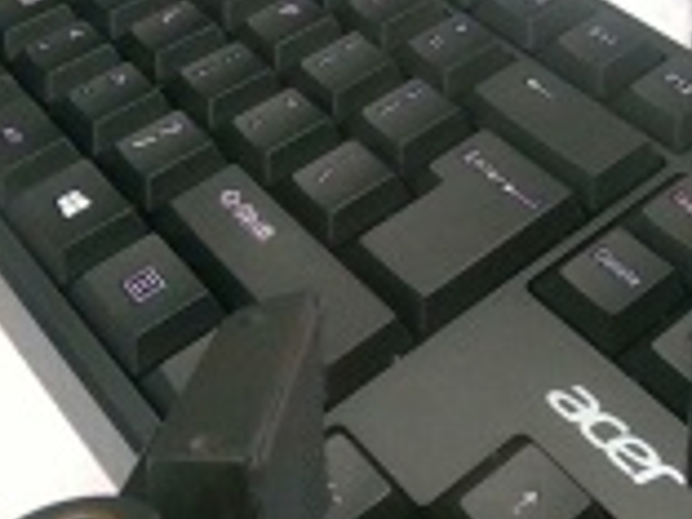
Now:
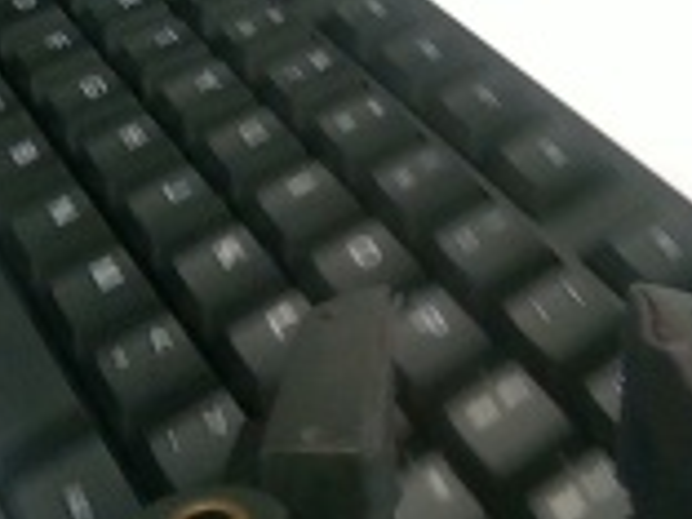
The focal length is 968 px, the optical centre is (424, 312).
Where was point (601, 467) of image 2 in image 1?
[422, 85]
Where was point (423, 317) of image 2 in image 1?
[288, 7]
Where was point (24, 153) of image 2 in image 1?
out of view
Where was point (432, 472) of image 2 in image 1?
[294, 95]
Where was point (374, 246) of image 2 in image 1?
out of view
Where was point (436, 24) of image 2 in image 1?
out of view
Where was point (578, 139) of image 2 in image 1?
out of view
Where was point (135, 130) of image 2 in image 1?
out of view
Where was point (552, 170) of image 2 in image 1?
out of view
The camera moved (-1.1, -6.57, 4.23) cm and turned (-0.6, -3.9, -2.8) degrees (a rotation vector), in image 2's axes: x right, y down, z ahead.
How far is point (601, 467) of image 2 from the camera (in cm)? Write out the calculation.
Match in image 1: (422, 85)
Lens distortion: small
Corrected for the turn = (422, 85) rotated by (0.6, 3.9, 2.8) degrees = (499, 75)
Disparity in y = 75 - 467 = -392 px
Pixels from centre = 75 - 312 = -237 px
Depth = (focal length * move down - pixels from centre * move ahead) / disparity = (968 * (-6.57) - (-237) * 4.23) / (-392) = (-6359.76 - (-1002.51)) / (-392) = -5357.25 / (-392) = 13.7 cm
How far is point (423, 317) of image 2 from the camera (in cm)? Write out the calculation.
Match in image 1: (288, 7)
Lens distortion: small
Corrected for the turn = (288, 7) rotated by (0.6, 3.9, 2.8) degrees = (369, -7)
Disparity in y = -7 - 317 = -324 px
Pixels from centre = -7 - 312 = -319 px
Depth = (focal length * move down - pixels from centre * move ahead) / disparity = (968 * (-6.57) - (-319) * 4.23) / (-324) = (-6359.76 - (-1349.37)) / (-324) = -5010.39 / (-324) = 15.5 cm
